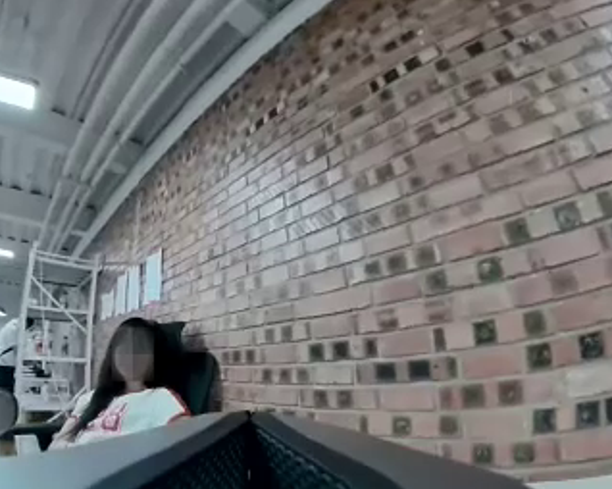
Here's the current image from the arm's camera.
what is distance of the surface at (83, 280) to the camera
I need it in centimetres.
236.0 centimetres
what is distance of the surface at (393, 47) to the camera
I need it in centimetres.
77.4 centimetres
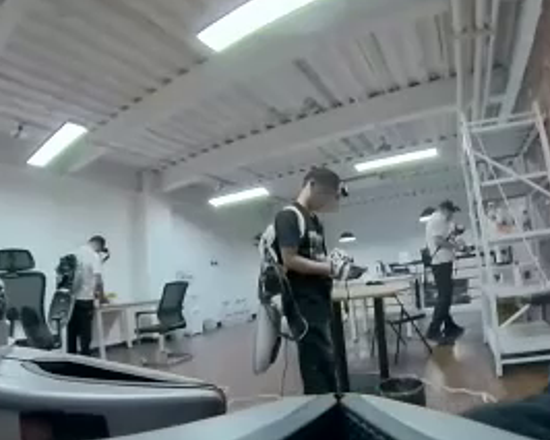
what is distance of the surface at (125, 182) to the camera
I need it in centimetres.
468.9 centimetres
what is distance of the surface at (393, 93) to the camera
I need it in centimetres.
327.3 centimetres
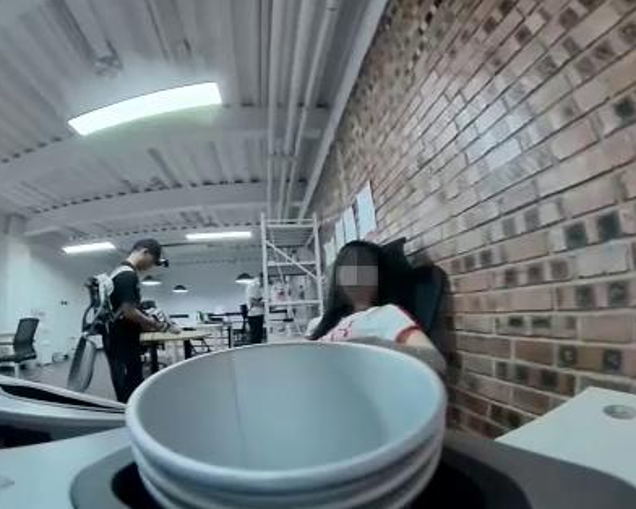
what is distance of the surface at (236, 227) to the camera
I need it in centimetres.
417.4 centimetres
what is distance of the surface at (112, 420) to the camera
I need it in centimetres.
6.8 centimetres
